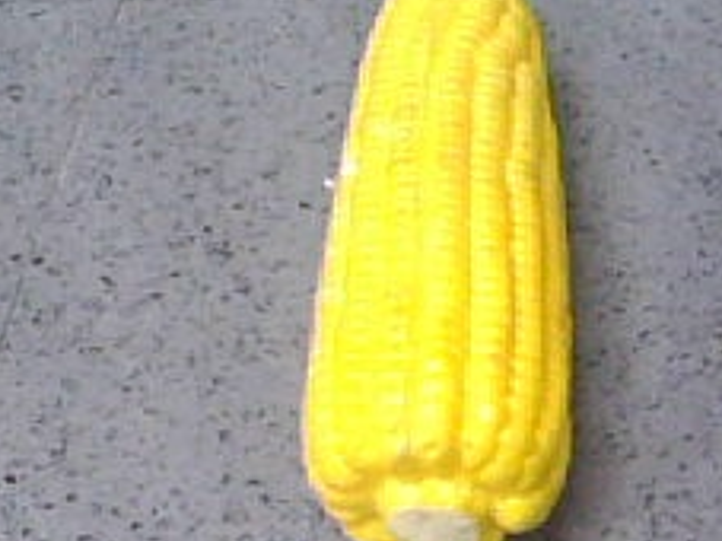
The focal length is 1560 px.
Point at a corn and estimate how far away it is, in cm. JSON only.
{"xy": [440, 345], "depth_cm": 28.4}
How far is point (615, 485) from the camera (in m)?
0.323
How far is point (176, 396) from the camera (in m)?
0.334
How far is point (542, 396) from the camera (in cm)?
28.9
